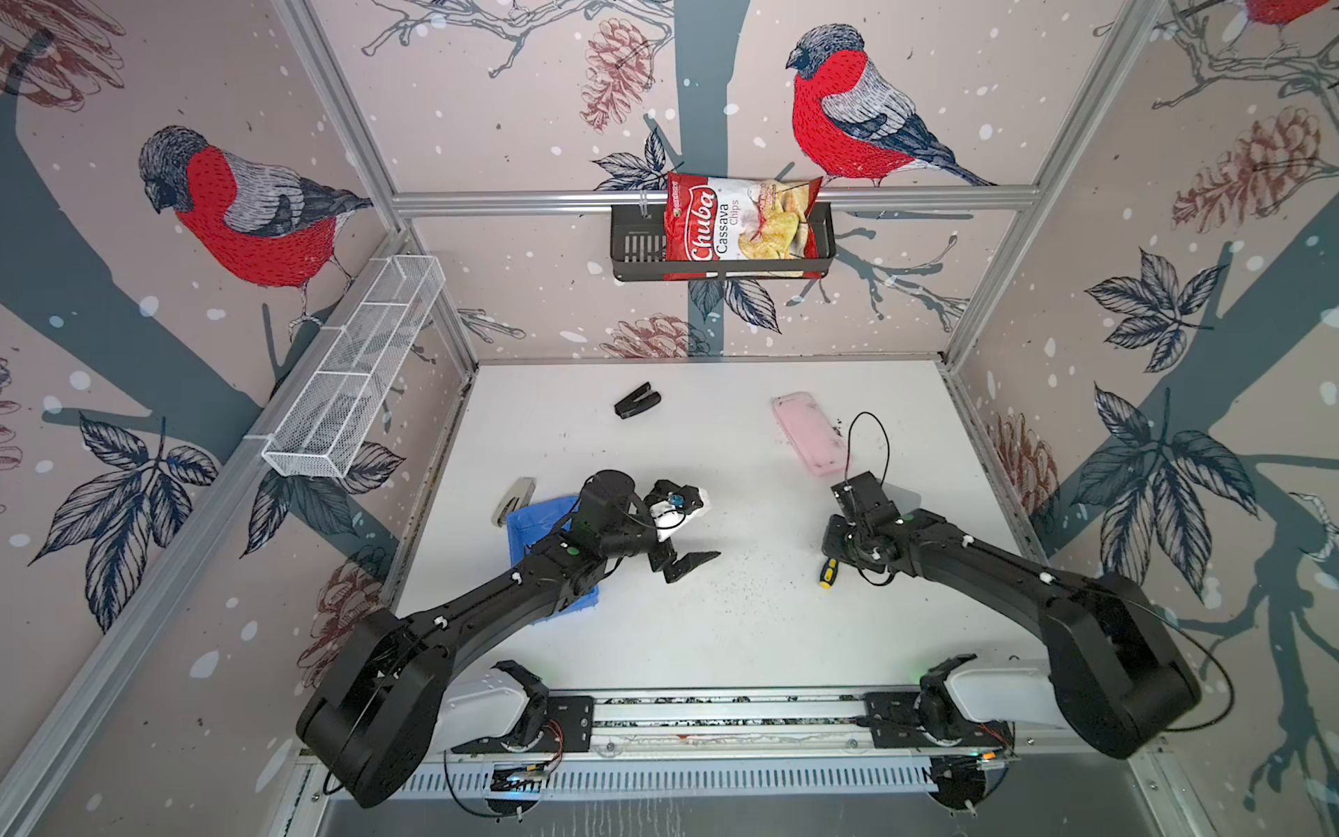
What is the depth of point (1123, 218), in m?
0.768
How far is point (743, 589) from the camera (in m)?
0.880
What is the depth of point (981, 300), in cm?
112.1
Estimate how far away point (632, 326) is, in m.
1.209
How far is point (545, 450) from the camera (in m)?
1.067
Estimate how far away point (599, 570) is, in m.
0.647
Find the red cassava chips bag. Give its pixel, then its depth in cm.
(708, 219), 89.2 cm
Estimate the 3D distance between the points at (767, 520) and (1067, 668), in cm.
55.3
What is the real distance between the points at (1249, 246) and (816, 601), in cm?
73.9
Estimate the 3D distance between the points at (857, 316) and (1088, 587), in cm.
82.3
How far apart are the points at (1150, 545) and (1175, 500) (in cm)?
8.5
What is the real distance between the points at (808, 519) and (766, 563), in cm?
12.1
